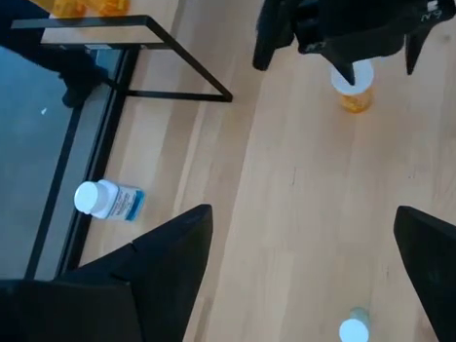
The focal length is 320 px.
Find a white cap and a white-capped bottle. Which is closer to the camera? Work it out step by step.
White cap: pixel (353, 325), depth ≈ 29.3 cm
White-capped bottle: pixel (108, 200), depth ≈ 41.5 cm
Comparison: 29.3 < 41.5
Closer to the camera: white cap
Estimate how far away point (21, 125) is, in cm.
193.9
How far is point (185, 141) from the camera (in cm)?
47.2
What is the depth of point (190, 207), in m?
0.446
